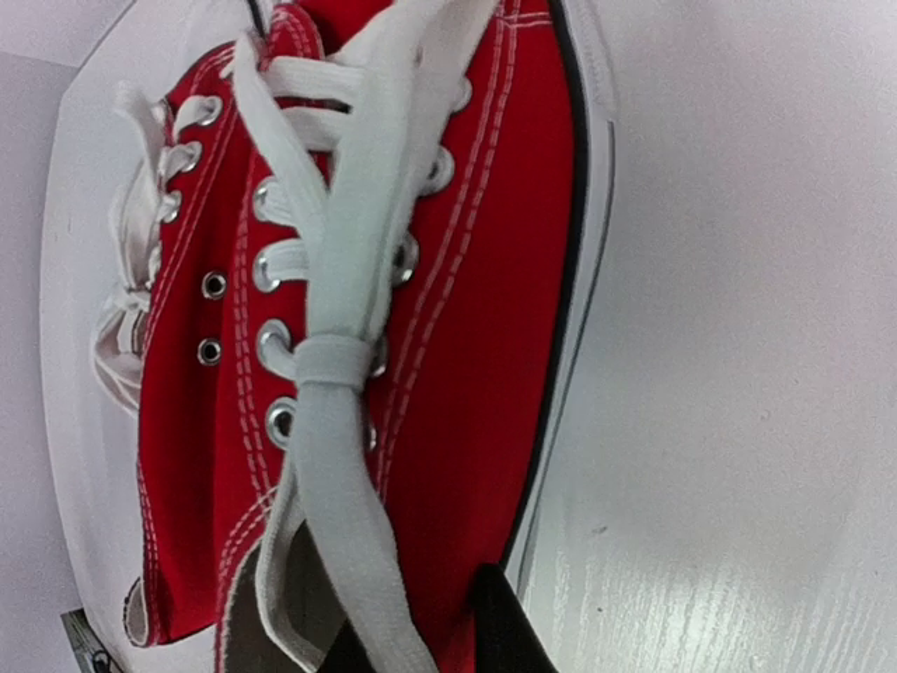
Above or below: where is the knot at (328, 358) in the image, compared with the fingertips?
Above.

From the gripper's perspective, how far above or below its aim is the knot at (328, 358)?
4.8 centimetres up.

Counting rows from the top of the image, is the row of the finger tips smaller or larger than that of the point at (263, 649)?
Smaller.

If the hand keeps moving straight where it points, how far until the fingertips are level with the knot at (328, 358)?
~1.0 centimetres.

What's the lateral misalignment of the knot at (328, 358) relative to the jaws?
2.1 centimetres to the left.

